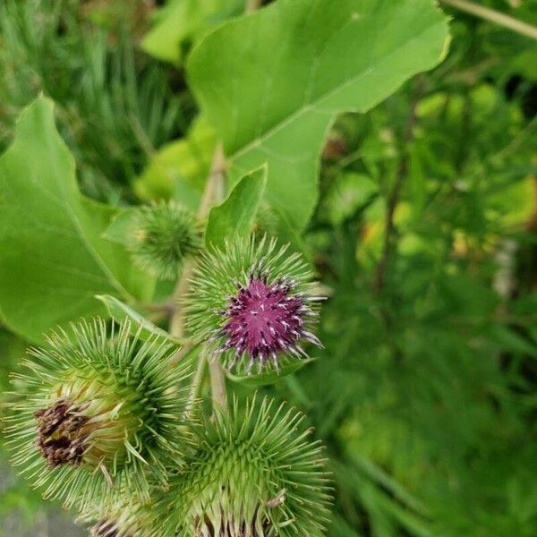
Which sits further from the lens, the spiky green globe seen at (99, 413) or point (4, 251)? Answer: Point (4, 251)
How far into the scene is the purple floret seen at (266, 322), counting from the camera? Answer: 199 mm
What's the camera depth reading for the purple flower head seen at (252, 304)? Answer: 201 mm
